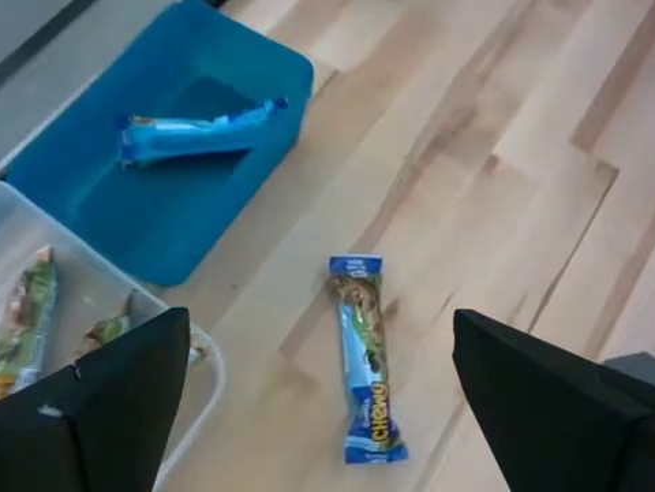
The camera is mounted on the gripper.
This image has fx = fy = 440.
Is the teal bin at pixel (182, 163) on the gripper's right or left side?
left
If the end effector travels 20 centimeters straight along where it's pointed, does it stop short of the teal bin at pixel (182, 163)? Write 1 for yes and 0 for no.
1
